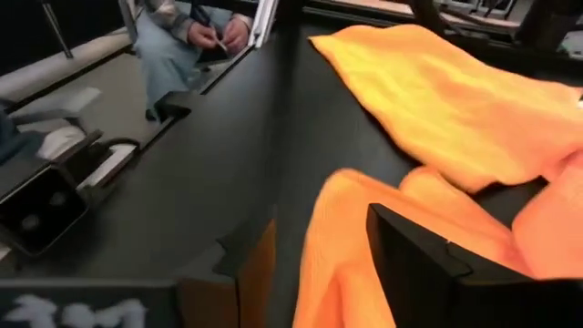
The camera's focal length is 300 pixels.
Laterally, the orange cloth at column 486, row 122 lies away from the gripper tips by 17.0cm right.
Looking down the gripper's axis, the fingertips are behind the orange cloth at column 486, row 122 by 17.5cm.
